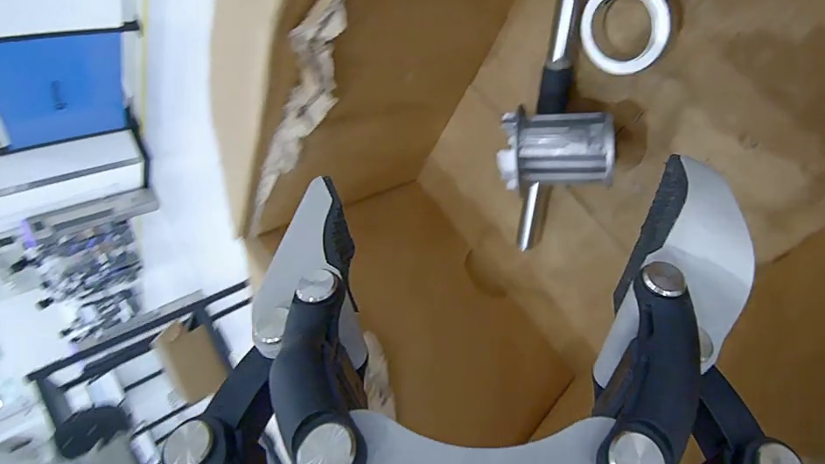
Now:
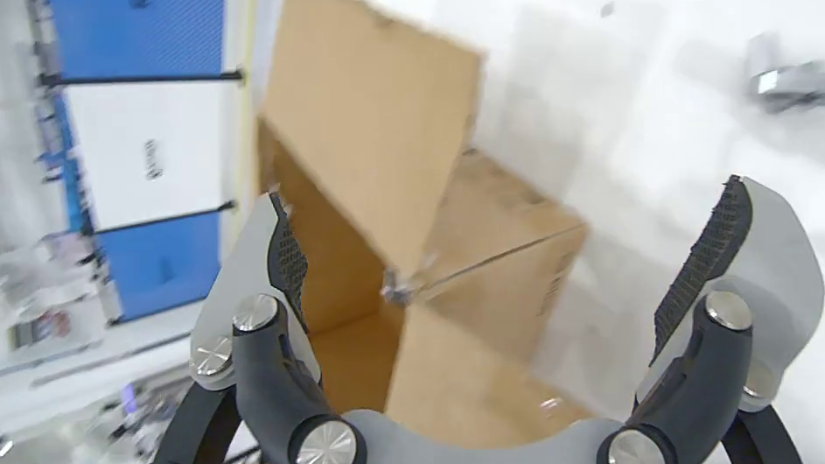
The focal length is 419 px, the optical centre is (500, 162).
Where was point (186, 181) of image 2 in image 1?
out of view
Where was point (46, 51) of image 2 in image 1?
out of view
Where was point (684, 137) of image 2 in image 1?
out of view
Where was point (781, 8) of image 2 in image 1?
out of view
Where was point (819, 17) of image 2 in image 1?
out of view
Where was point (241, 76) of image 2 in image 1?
out of view
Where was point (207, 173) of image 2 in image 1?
out of view
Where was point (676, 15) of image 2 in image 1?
out of view
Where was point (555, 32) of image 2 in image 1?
out of view
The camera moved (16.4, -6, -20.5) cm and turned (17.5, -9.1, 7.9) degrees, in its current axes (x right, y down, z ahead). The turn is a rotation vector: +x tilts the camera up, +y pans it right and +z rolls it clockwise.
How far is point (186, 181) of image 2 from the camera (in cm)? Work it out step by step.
In image 1: out of view, so can't triangulate
Depth by eye ~ 331.8 cm
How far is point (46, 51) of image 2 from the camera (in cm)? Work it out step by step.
In image 1: out of view, so can't triangulate
Depth by eye ~ 220.7 cm
